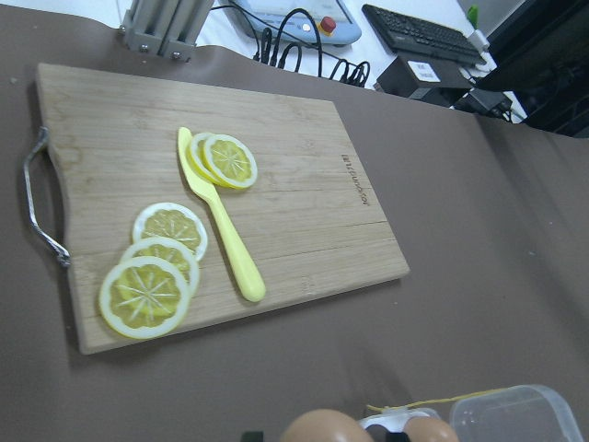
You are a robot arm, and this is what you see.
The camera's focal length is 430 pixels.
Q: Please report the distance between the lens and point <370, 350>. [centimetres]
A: approximately 40.9 centimetres
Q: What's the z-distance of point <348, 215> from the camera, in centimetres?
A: approximately 46.0 centimetres
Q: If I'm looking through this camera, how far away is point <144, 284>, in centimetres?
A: approximately 29.6 centimetres
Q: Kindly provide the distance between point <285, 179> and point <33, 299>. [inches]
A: approximately 9.6 inches
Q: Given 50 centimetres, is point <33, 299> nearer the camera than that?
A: yes
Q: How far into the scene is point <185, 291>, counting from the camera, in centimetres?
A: approximately 30.9 centimetres
